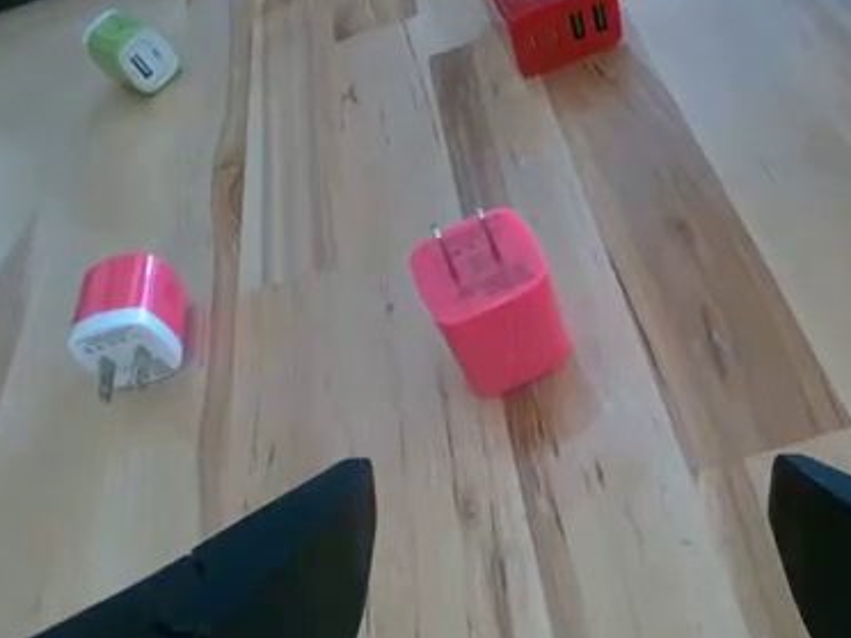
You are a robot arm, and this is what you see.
Input: From the camera's view, does putting your hand on the right side of the red adapter at (550, 1) and pushing move the red adapter at (550, 1) toward the green adapter at (133, 49)?
Output: yes
Input: Splitting the photo down the middle, which half would be wrong to throw away if the green adapter at (133, 49) is needed, left or right?
Output: left
Input: In a depth visualization where nearer surfaces are drawn brighter, which would appear brighter, the round pink adapter at (129, 319) or the green adapter at (133, 49)?
Output: the round pink adapter
Input: From the camera's view, which side of the round pink adapter at (129, 319) should I push, left or right, to slide it away from the red adapter at (550, 1)?
Output: right
Input: If this image were rotated 180 degrees, which side of the gripper would the round pink adapter at (129, 319) be on, right or left?
Output: right
